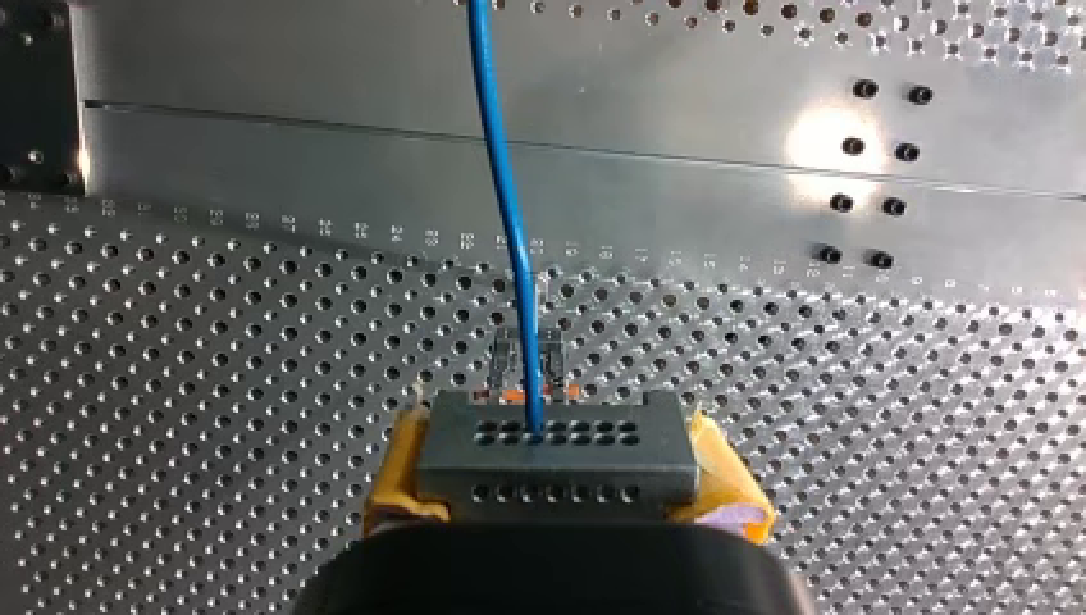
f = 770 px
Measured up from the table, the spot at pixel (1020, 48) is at 0.0 cm.
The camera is 43.2 cm above the table.
